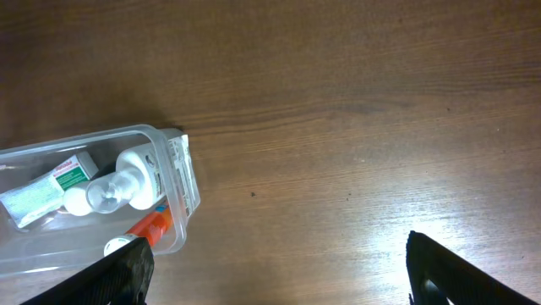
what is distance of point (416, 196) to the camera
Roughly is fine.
In camera coordinates, point (416, 196) has a depth of 35 cm.

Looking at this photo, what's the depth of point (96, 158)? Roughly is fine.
From the viewpoint of this photo, point (96, 158) is 37 cm away.

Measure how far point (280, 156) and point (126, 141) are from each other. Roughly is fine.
Point (280, 156) and point (126, 141) sit about 21 cm from each other.

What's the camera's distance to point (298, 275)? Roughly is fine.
The range from the camera to point (298, 275) is 38 cm.

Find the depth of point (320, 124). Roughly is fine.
Point (320, 124) is at a depth of 35 cm.

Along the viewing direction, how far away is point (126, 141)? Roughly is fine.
The camera sees point (126, 141) at a depth of 36 cm.

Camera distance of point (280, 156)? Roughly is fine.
The range from the camera to point (280, 156) is 36 cm.

